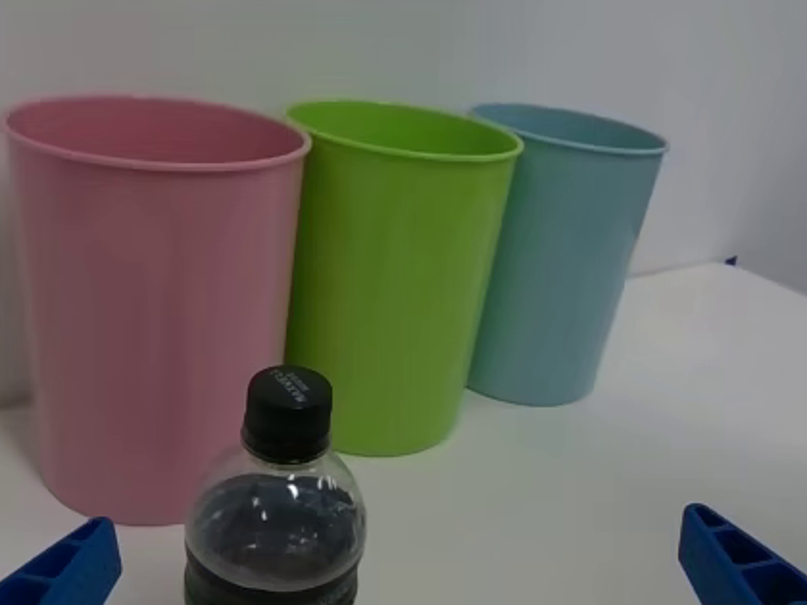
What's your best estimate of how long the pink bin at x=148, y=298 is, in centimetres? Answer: 26.9 cm.
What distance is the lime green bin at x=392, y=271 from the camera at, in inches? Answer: 19.0 in.
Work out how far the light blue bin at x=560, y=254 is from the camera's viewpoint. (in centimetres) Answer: 57.8 cm.
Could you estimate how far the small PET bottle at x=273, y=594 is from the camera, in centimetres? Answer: 26.3 cm.
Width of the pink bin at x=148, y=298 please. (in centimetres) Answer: 14.3 cm.
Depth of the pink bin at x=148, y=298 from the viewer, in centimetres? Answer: 38.5 cm.
